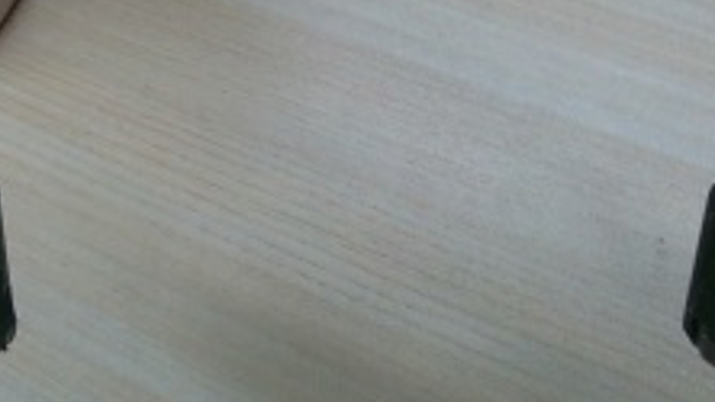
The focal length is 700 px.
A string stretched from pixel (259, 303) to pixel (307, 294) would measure nine millimetres.
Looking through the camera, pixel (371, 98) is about one hundred forty-six millimetres away.
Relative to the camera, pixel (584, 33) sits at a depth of one hundred forty-nine millimetres.
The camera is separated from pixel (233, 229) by one hundred thirty-eight millimetres.
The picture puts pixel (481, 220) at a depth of one hundred thirty-seven millimetres.
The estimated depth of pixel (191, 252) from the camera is one hundred thirty-seven millimetres.
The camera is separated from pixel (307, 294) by one hundred thirty-four millimetres.
